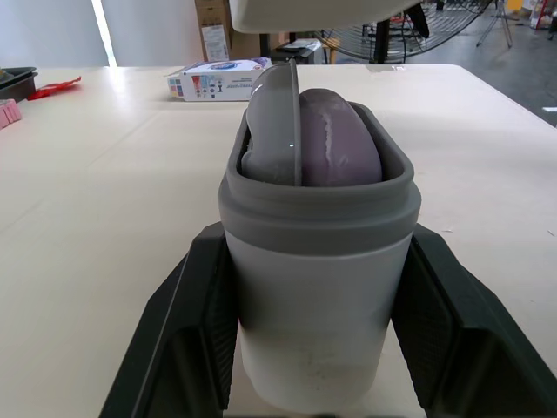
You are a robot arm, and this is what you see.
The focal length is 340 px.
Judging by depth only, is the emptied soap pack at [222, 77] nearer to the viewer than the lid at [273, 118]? no
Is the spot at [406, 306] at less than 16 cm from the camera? yes
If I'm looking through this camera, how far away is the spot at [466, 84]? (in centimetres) 50.4
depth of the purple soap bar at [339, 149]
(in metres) 0.070
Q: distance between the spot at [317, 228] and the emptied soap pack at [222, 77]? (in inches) 16.0
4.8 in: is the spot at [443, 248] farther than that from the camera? no
